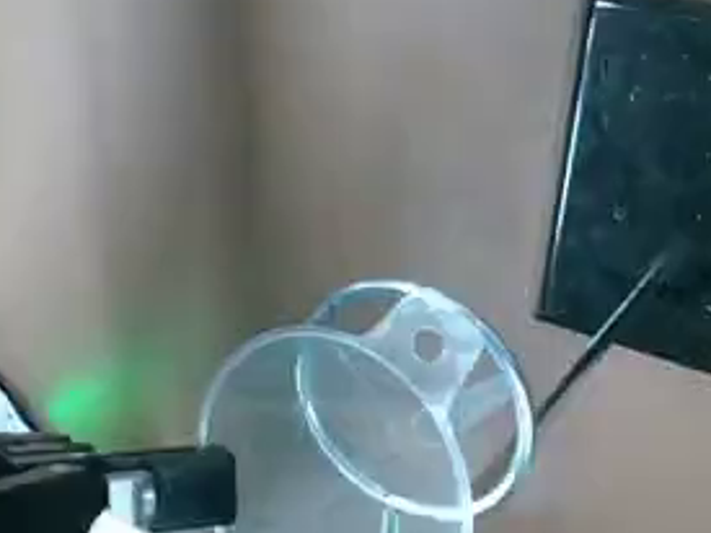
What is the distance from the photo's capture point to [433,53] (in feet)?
2.042

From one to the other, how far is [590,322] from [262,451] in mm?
313

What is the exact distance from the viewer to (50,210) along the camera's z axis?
866 mm

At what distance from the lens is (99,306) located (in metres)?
0.880

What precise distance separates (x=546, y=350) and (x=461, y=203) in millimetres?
111

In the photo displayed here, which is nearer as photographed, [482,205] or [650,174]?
[650,174]

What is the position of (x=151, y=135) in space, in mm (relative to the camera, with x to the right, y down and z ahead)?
(-154, -97, 771)

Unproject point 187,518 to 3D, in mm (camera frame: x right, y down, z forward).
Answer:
(-57, 86, 336)

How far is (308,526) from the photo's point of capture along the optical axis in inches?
13.58

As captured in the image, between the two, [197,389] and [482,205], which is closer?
[482,205]

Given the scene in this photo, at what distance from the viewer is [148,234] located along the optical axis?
812mm

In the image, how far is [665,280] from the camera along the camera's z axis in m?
0.575

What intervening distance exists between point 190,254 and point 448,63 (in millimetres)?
279

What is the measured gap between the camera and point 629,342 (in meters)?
0.602

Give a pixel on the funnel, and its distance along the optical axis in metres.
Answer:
(368, 435), 0.334 metres

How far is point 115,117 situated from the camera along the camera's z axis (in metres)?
0.784

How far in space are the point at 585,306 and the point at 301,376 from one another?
1.023 ft

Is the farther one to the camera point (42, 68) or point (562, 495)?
point (42, 68)
